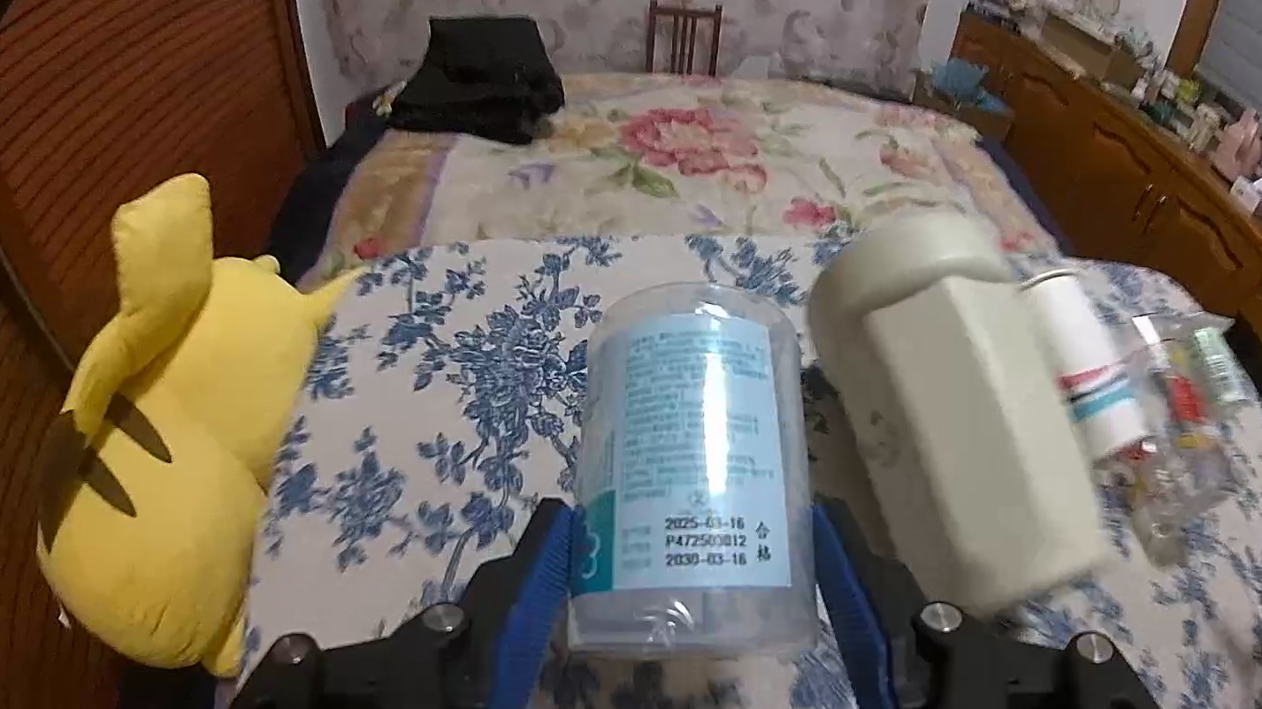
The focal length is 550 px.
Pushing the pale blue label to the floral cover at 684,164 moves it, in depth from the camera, farther
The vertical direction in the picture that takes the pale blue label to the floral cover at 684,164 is up.
